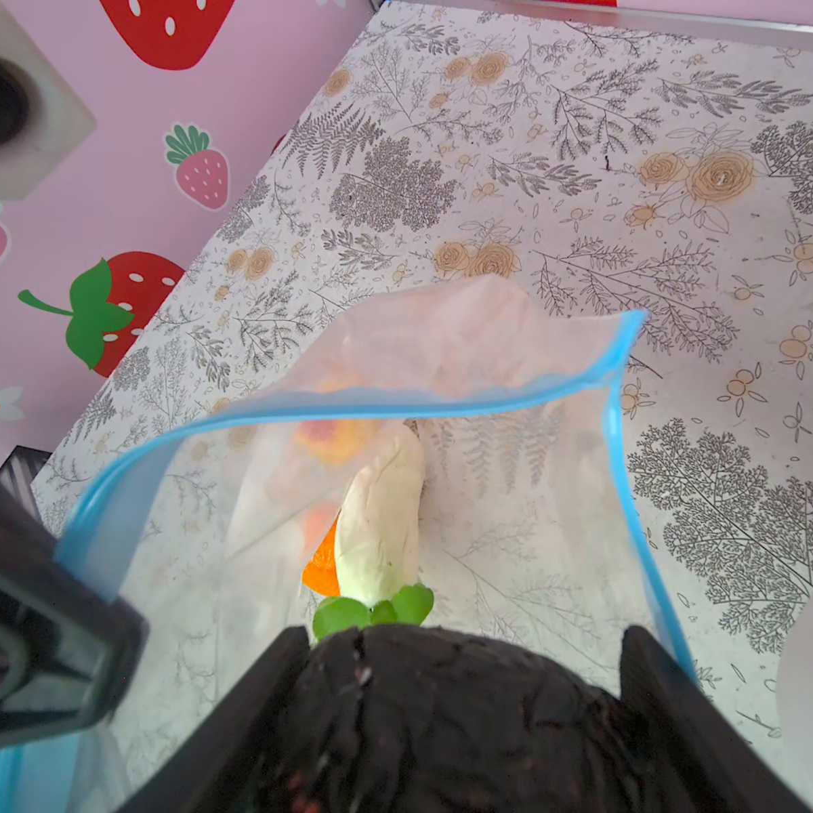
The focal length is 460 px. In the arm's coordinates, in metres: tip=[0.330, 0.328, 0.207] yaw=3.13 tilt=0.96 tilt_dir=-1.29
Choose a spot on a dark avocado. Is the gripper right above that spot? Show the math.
Dark avocado: at (456, 719)
Where the gripper would land: (460, 655)
Gap right in the image ≈ 0.008 m
Gap up in the image ≈ -0.007 m
Image right, in the arm's axes = (cos(yaw), sin(yaw)) = (cos(3.13), sin(3.13)) = (-1.000, 0.012)
Image up, in the arm's axes = (-sin(yaw), cos(yaw)) = (-0.012, -1.000)
Move = gap right · image right + gap up · image up = 0.008 · (-1.000, 0.012) + (-0.007) · (-0.012, -1.000) = (-0.008, 0.007) m
Goal = tip + move = (0.330, 0.328) + (-0.008, 0.007) = (0.322, 0.335) m
Length of the move = √((-0.008)² + 0.007²) = 0.011 m
Lined up (within 0.02 m)? 0.011 < 0.02, so yes
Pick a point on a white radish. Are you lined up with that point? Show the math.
White radish: at (382, 513)
Where the gripper would land: (460, 655)
Gap right in the image ≈ -0.100 m
Gap up in the image ≈ 0.058 m
Image right, in the arm's axes = (cos(yaw), sin(yaw)) = (cos(3.13), sin(3.13)) = (-1.000, 0.012)
Image up, in the arm's axes = (-sin(yaw), cos(yaw)) = (-0.012, -1.000)
Move = gap right · image right + gap up · image up = -0.100 · (-1.000, 0.012) + 0.058 · (-0.012, -1.000) = (0.099, -0.059) m
Goal = tip + move = (0.330, 0.328) + (0.099, -0.059) = (0.429, 0.269) m
Length of the move = √(0.099² + (-0.059)²) = 0.115 m
Lined up (within 0.02 m)? 0.115 ≥ 0.02, so no
